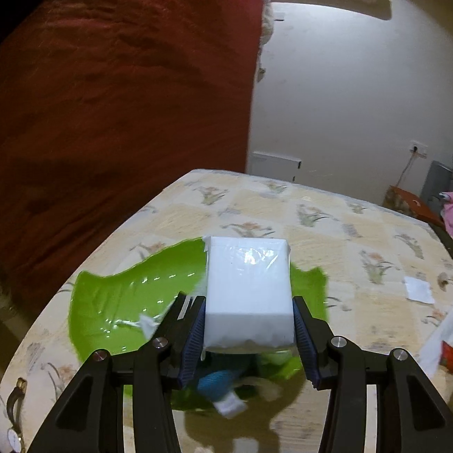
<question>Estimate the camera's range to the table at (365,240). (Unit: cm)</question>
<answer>34 cm</answer>
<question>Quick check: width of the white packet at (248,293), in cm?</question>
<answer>5 cm</answer>
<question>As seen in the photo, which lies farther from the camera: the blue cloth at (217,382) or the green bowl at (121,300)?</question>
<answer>The green bowl</answer>
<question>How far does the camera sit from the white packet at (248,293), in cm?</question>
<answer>11 cm</answer>
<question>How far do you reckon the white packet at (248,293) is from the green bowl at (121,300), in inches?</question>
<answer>6 in</answer>
